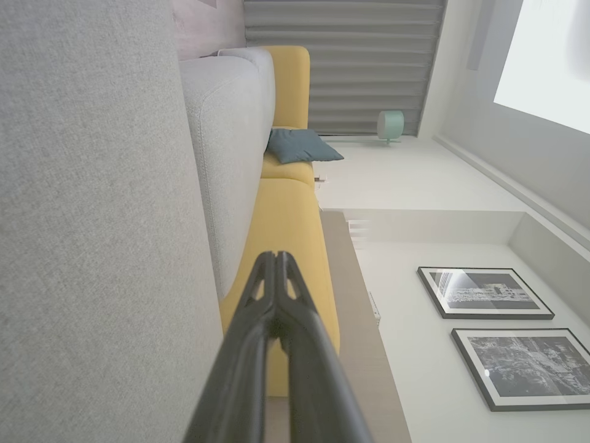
Determine the additional camera distance of the surface at (287, 125) over the surface at (127, 199).
about 8.4 feet

From the camera, how far is the surface at (487, 251)?
about 7.2 feet

What is the distance between the camera and the surface at (42, 363)?
about 0.5 feet

Tell me the distance from the viewpoint to the surface at (144, 363).
about 0.8 feet

Camera distance of the surface at (421, 347)?
about 4.8 feet

How far do you reckon the surface at (287, 125) is from the surface at (127, 199)?
about 8.9 feet

What's the distance to the surface at (447, 331) from the camera position?
about 5.1 feet

